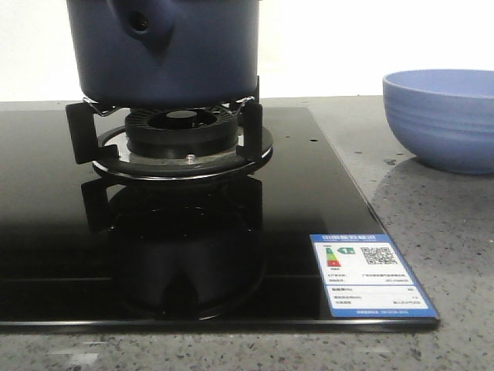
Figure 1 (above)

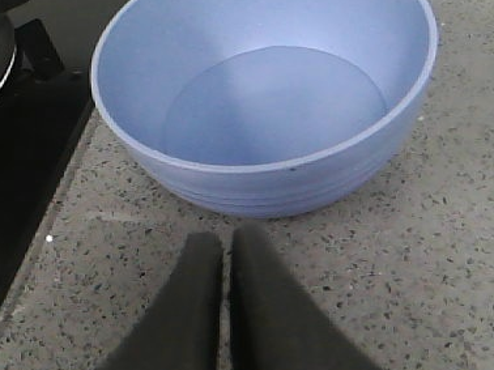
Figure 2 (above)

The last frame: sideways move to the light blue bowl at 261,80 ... Right 21 millimetres
